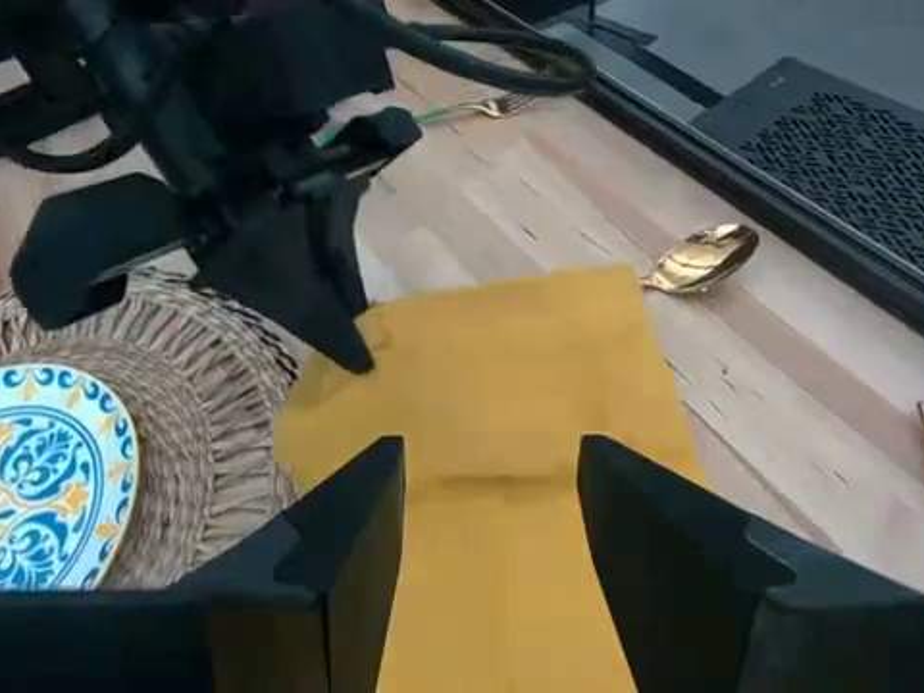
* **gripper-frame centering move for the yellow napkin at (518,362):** Right by 4.4 centimeters; down by 8.6 centimeters.
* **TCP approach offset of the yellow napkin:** 26.3 centimeters.
